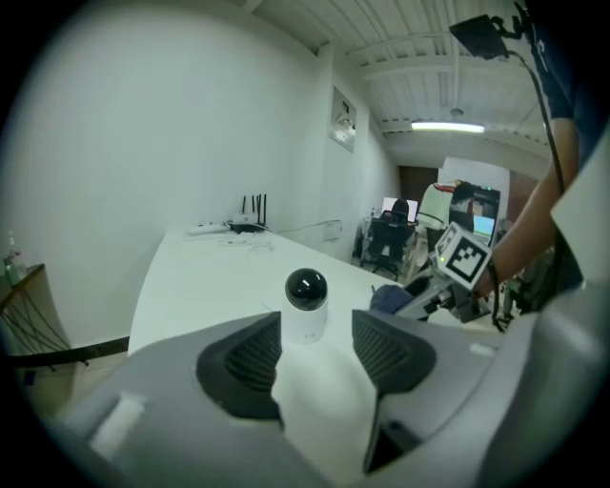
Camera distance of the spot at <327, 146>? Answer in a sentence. The spot at <327, 146> appears at a camera distance of 110.4 cm.
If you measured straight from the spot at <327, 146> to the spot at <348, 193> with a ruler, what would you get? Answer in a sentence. The spot at <327, 146> and the spot at <348, 193> are 56.8 cm apart.
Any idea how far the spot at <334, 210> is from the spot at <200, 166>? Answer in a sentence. Measured in 3D, the distance from the spot at <334, 210> to the spot at <200, 166> is 115.5 cm.
